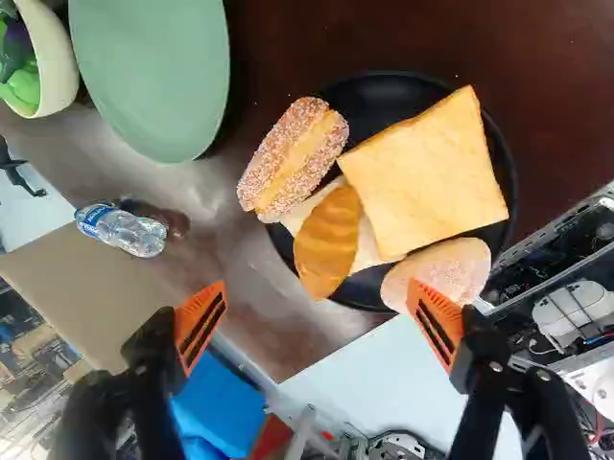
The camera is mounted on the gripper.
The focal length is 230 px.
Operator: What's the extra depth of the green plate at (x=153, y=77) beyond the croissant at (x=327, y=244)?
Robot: 5.3 cm
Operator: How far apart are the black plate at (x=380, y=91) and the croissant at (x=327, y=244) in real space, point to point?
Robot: 14.0 cm
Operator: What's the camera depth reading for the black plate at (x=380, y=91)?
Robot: 19.3 cm
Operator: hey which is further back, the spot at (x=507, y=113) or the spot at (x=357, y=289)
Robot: the spot at (x=357, y=289)
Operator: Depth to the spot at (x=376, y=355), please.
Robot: 138.2 cm
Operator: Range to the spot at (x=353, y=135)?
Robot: 22.2 cm
